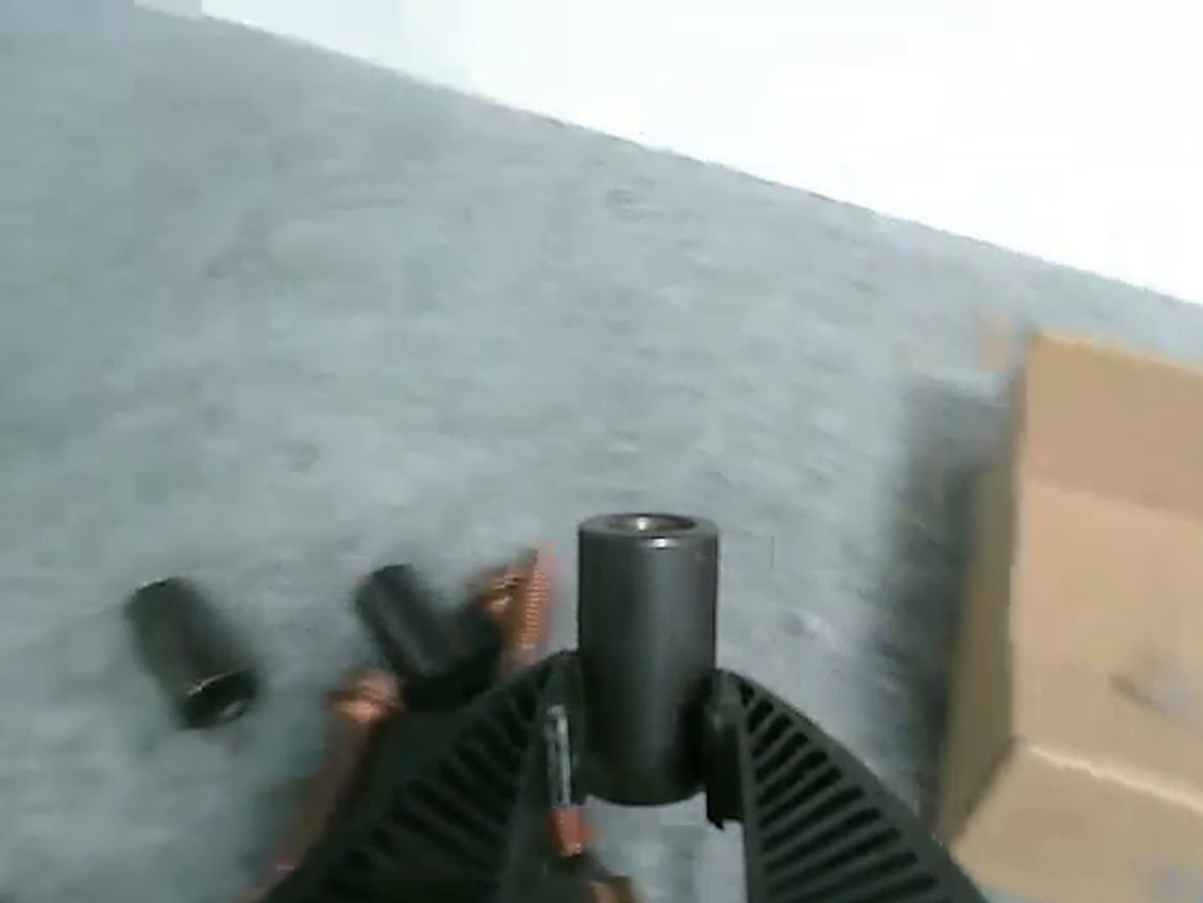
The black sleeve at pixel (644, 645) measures 1.8 cm across.
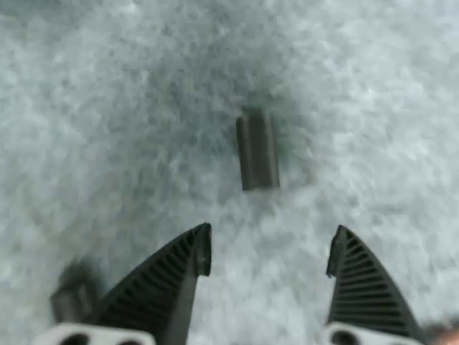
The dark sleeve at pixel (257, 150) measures 1.7 cm across.
